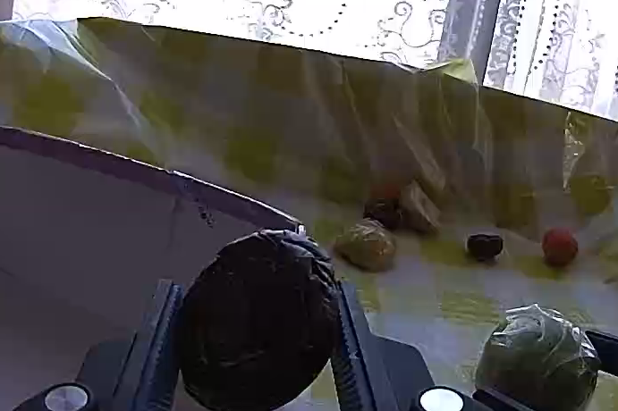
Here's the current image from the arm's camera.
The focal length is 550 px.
open gripper how much for the dark wrinkled round fruit at column 258, row 321?

roughly 3.2 cm

